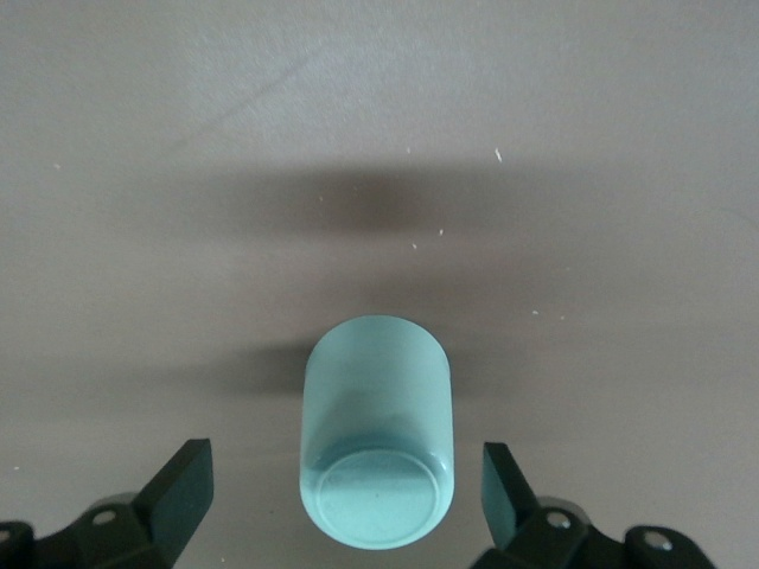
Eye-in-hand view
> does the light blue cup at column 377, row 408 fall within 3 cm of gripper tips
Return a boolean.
true
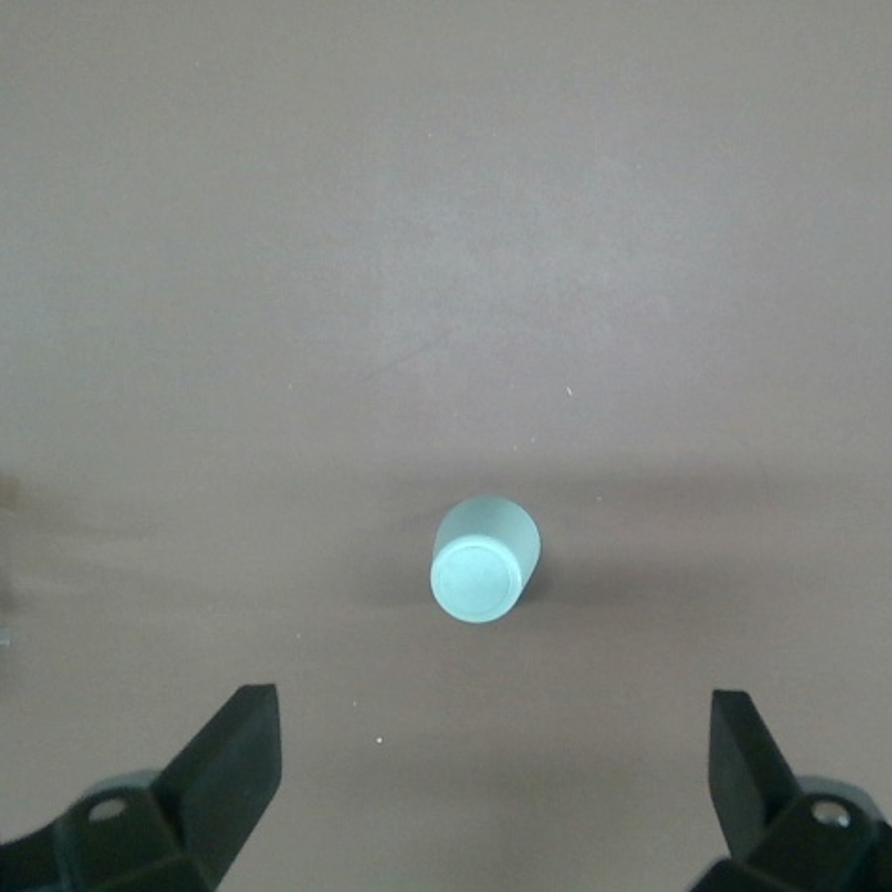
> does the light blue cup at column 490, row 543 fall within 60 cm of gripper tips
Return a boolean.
true
